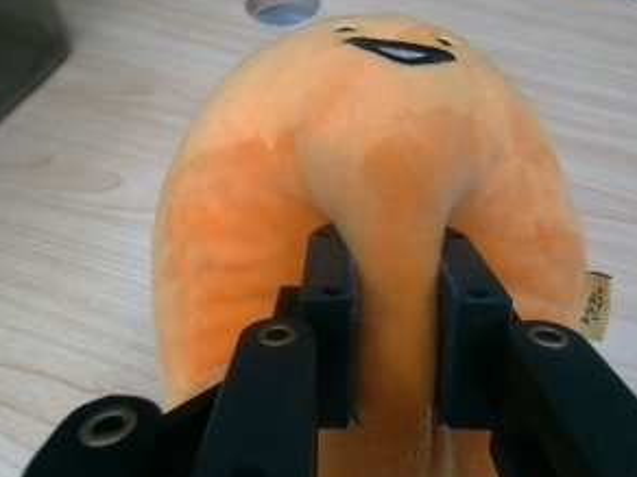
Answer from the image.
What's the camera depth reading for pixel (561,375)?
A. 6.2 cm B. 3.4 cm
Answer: A. 6.2 cm
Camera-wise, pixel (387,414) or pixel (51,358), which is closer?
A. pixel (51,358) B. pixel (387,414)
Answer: B. pixel (387,414)
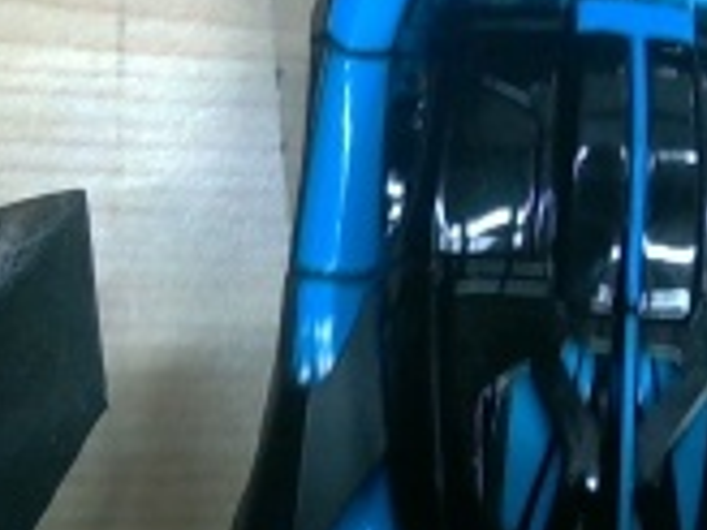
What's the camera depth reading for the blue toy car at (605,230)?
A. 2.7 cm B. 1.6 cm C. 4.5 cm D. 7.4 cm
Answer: D. 7.4 cm
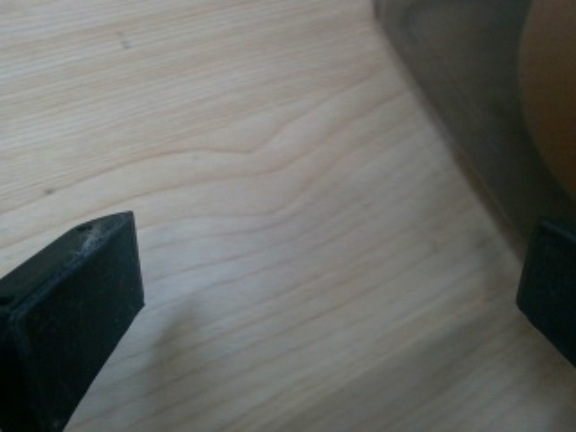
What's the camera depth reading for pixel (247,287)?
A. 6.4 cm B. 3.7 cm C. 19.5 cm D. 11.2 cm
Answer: D. 11.2 cm
